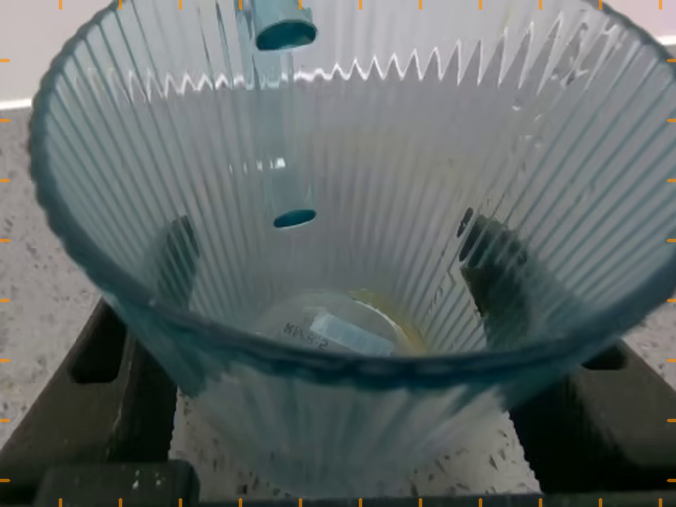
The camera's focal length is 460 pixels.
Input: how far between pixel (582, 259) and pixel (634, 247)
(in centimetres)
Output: 1.1 cm
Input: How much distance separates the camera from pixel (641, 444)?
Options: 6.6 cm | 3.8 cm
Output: 6.6 cm
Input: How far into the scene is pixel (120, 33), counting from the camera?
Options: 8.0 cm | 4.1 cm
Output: 8.0 cm
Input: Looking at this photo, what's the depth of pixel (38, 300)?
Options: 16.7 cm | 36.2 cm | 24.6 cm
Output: 16.7 cm
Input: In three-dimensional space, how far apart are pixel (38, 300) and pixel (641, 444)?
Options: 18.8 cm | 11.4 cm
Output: 18.8 cm
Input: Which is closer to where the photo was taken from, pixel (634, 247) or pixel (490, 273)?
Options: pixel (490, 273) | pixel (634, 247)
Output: pixel (634, 247)
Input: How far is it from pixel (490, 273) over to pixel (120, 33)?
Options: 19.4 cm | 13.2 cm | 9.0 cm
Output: 9.0 cm
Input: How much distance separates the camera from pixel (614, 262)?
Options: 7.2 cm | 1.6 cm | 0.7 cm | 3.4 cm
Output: 7.2 cm
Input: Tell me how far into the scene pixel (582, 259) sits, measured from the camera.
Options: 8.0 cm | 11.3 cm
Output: 8.0 cm
